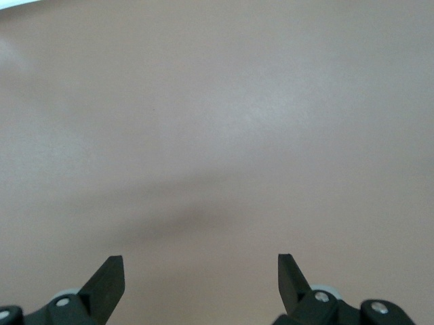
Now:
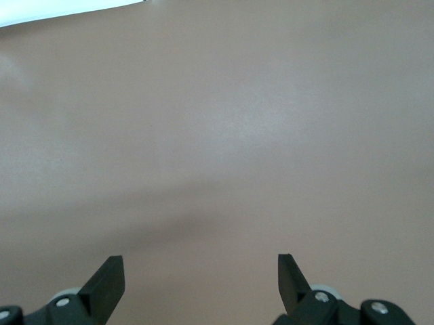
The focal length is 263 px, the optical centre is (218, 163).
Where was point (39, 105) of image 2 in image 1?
[40, 90]
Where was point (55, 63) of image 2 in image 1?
[54, 46]
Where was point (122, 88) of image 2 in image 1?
[123, 71]
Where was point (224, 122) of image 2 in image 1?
[229, 105]
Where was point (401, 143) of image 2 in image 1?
[417, 123]
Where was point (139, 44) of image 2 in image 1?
[139, 24]
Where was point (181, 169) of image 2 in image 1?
[185, 154]
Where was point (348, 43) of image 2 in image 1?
[361, 17]
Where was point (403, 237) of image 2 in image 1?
[418, 222]
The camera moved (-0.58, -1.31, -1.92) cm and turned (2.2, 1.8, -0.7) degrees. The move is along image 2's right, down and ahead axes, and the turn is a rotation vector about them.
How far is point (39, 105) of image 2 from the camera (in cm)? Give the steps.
Match in image 1: (40, 90)
Lens distortion: small
Without the rotation = (40, 90) rotated by (-2.2, -1.8, 0.7) degrees = (30, 97)
Parallax in x = 30 − 39 = -9 px, too small to triangulate
Estimated depth ≈ 60.1 cm
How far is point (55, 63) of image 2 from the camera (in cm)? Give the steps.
Match in image 1: (54, 46)
Lens distortion: small
Without the rotation = (54, 46) rotated by (-2.2, -1.8, 0.7) degrees = (47, 54)
Parallax in y = 54 − 63 = -9 px, too small to triangulate
Estimated depth ≈ 59.5 cm
